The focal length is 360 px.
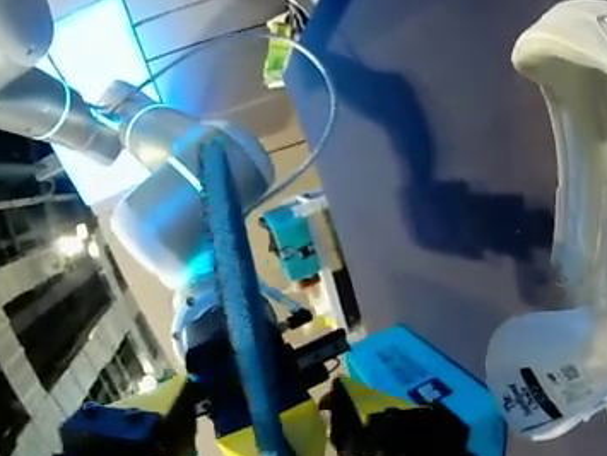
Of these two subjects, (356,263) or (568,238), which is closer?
(568,238)

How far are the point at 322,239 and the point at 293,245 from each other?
152 mm

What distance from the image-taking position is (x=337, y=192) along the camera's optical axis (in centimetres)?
88.3

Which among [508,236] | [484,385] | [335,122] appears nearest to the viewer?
[508,236]

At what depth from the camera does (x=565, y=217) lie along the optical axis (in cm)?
15.1

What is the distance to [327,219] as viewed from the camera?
70.85 inches

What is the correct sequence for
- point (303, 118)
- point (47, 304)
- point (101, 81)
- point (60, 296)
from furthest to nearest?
point (60, 296) → point (47, 304) → point (101, 81) → point (303, 118)

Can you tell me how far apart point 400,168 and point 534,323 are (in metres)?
0.400

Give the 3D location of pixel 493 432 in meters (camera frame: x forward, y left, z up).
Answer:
(0.395, -0.274, -0.279)

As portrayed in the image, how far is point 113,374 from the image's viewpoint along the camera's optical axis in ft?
17.410

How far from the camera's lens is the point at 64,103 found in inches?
16.31

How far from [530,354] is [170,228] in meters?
0.323

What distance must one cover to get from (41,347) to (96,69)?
4285 mm

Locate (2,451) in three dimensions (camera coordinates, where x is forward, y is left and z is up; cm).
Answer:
(236.7, 328.6, -251.4)

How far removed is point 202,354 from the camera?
204 mm

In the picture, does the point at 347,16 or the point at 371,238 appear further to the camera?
the point at 371,238

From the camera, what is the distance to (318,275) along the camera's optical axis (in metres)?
1.834

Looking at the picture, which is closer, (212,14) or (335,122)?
(335,122)

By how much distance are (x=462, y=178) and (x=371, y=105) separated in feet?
0.698

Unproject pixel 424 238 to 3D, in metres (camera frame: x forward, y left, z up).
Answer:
(0.527, -0.184, -0.014)

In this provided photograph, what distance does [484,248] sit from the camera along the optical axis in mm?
383

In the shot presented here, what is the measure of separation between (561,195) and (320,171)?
827 millimetres

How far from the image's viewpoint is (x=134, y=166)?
182.7cm
